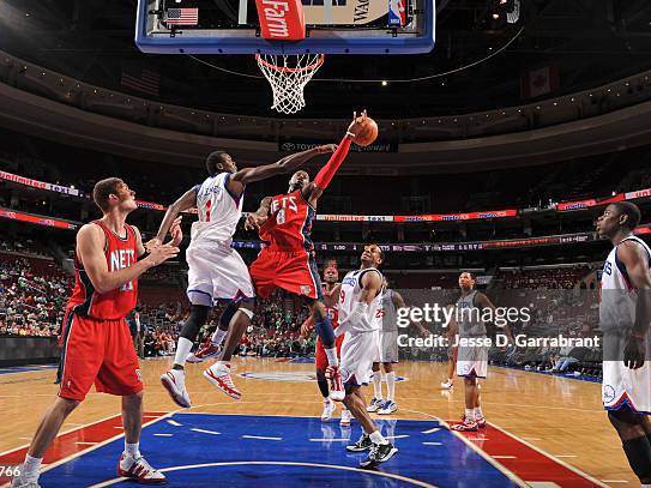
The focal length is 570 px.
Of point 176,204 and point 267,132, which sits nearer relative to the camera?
point 176,204

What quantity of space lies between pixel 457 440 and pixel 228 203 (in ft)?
13.2

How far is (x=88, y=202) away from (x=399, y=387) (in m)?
21.7

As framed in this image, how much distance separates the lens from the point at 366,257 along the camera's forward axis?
20.6 ft

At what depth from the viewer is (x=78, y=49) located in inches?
981

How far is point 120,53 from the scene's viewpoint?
27439 millimetres

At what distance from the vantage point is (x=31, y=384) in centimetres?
1194

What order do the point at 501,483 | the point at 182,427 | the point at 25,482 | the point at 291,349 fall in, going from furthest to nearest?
the point at 291,349
the point at 182,427
the point at 501,483
the point at 25,482

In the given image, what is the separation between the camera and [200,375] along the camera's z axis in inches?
615

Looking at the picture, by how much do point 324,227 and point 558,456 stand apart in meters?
27.7

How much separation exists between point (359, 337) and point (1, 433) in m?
4.24

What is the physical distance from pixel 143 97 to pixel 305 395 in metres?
21.9

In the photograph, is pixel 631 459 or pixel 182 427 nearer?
pixel 631 459

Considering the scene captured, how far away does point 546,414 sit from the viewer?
9.17 meters

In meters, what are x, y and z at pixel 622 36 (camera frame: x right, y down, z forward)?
(12.27, -8.56, 23.73)

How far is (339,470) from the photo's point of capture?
5.15m

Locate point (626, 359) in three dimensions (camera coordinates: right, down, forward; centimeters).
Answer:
(211, 81, 403)

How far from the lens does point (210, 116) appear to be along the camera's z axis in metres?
31.0

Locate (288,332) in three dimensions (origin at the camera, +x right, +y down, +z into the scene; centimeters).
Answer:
(-177, 421, 2701)

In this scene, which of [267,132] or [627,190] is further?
[267,132]

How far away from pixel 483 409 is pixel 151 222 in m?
25.2

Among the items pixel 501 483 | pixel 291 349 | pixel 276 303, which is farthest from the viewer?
pixel 276 303

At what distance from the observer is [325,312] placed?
5.38 m
